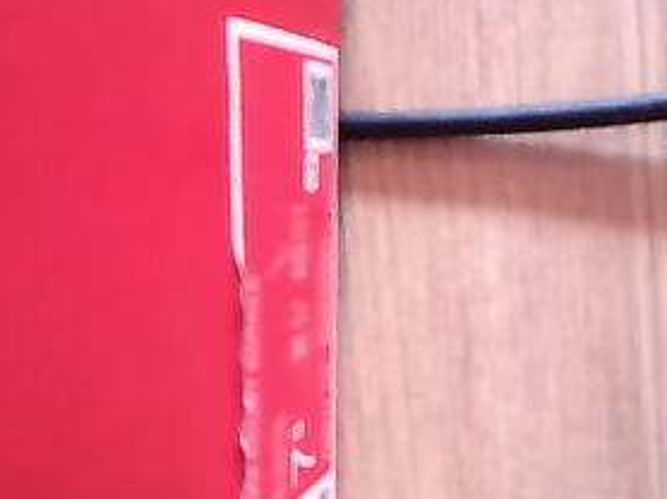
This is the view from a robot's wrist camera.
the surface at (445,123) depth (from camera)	6.9 inches.
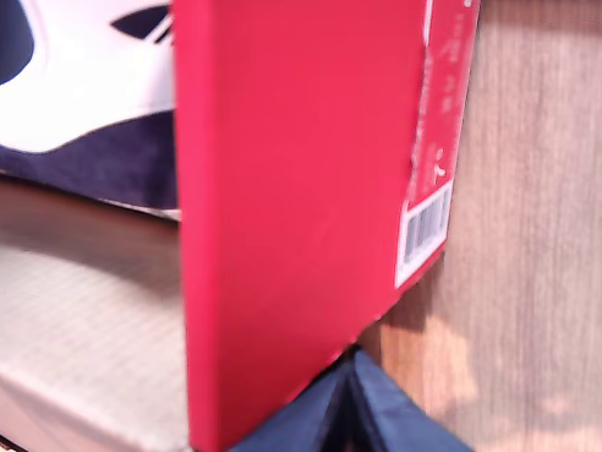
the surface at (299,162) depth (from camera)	3.2 inches.
